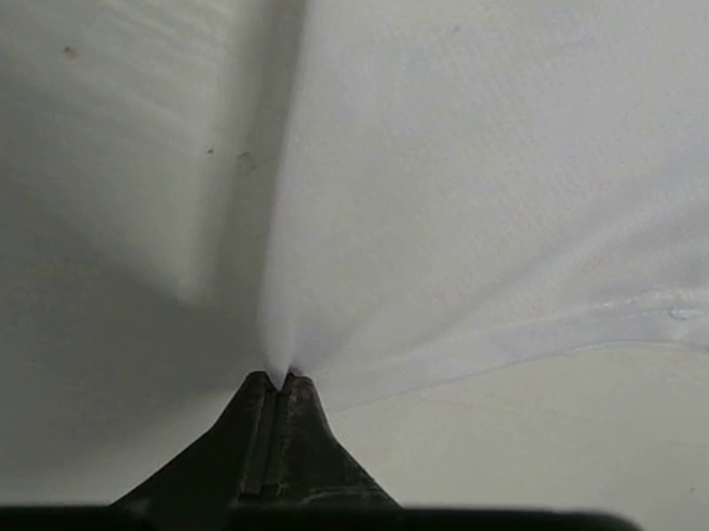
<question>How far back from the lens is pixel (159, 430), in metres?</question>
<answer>0.160 m</answer>
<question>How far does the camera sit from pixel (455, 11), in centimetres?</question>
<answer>12.2 cm</answer>
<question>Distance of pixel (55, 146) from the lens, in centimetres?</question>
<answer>10.9 cm</answer>
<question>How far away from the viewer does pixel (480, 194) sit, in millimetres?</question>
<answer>151 mm</answer>
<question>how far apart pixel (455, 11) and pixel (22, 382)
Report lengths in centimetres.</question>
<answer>10.8 cm</answer>
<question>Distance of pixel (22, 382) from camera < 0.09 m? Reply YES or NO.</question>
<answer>NO</answer>
